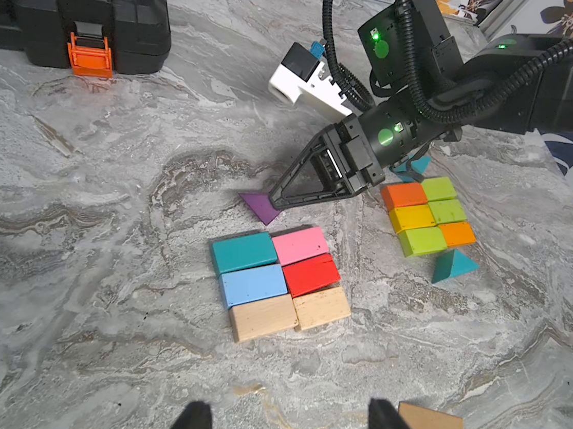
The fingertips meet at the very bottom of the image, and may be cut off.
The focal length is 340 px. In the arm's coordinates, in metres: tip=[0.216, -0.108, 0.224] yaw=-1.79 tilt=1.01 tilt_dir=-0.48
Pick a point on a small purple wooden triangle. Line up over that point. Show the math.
Small purple wooden triangle: pixel (260, 208)
Spot straight below the gripper: (188, 420)
Gap right in the image ≈ 0.047 m
Gap up in the image ≈ 0.189 m
Image right, in the arm's axes = (cos(yaw), sin(yaw)) = (cos(-1.79), sin(-1.79)) = (-0.217, -0.976)
Image up, in the arm's axes = (-sin(yaw), cos(yaw)) = (0.976, -0.217)
Move = gap right × image right + gap up × image up = 0.047 × (-0.217, -0.976) + 0.189 × (0.976, -0.217) = (0.174, -0.087) m
Goal = tip + move = (0.216, -0.108) + (0.174, -0.087) = (0.390, -0.195) m
Distance to move = √(0.174² + (-0.087)²) = 0.195 m
Already lined up (within 0.02 m)? 0.195 ≥ 0.02, so no
